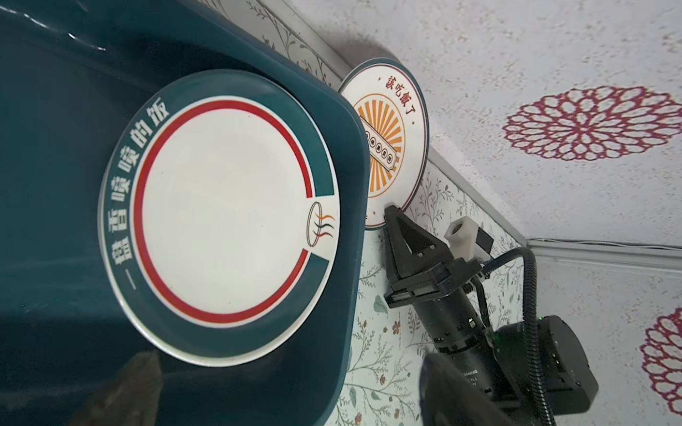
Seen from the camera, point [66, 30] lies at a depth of 16.9 centimeters.
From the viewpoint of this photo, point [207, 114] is 19.9 centimeters away.
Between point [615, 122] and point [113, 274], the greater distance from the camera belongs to point [615, 122].
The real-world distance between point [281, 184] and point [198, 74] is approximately 10.3 centimeters.
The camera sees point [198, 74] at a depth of 18.3 centimeters.
